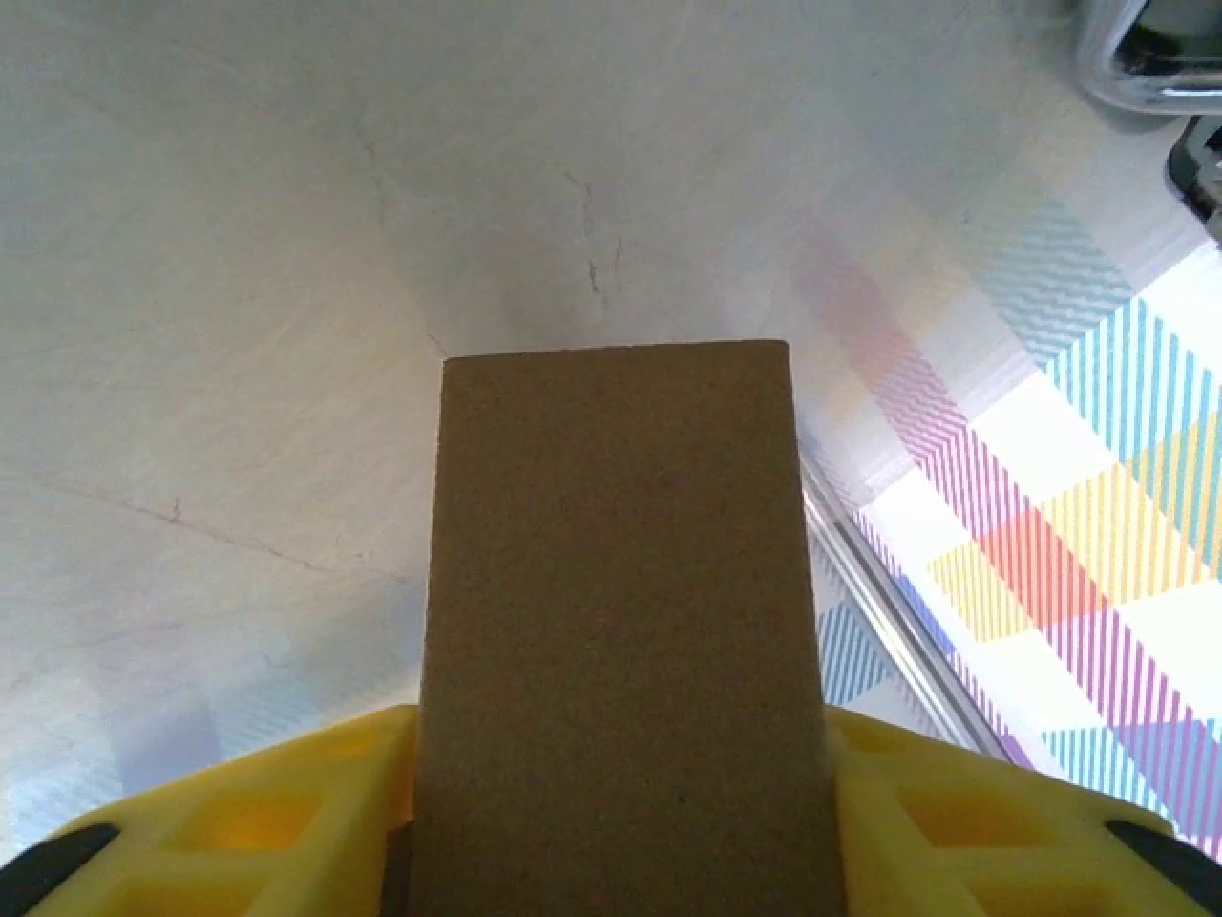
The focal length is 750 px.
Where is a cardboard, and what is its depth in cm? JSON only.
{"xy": [625, 759], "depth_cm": 7.2}
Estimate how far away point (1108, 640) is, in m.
0.559
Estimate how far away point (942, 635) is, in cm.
75.2
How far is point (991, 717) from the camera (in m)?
0.734
